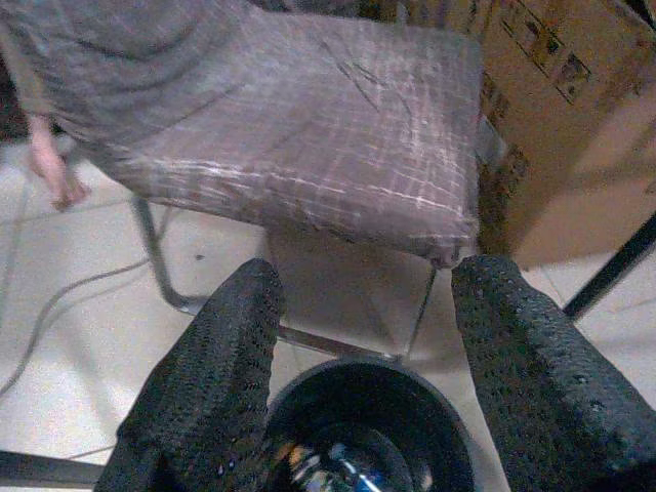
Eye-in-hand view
The distance between the lens and the surface at column 462, row 81 is 55.3cm.
By my estimate, the surface at column 547, row 43 is 60.7cm from the camera.
Of the pair the surface at column 319, row 210 and the surface at column 522, row 153, the one farther out is the surface at column 522, row 153.
The actual distance between the surface at column 538, row 462 and the surface at column 319, row 210 is close to 35.9cm.
